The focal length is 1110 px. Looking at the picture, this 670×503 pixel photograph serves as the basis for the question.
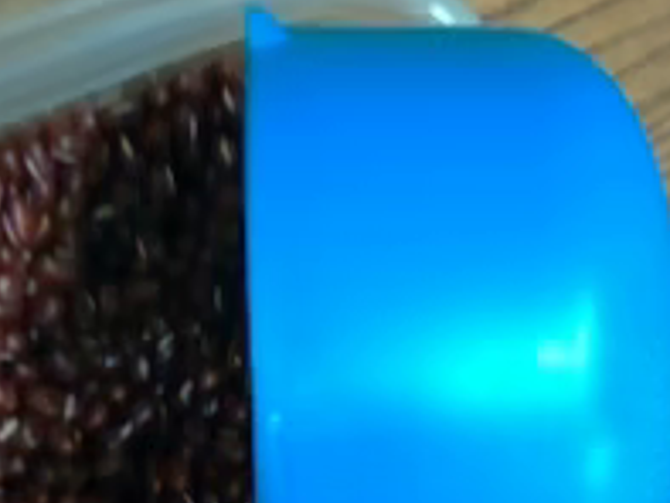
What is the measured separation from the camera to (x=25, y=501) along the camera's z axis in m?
0.19

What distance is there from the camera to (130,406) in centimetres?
20.6

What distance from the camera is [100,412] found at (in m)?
0.20

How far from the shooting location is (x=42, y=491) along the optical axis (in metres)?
0.19

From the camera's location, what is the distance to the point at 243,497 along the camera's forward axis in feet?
0.70

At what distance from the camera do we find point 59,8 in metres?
0.23

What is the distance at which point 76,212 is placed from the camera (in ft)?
0.64

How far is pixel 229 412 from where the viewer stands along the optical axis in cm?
21.3
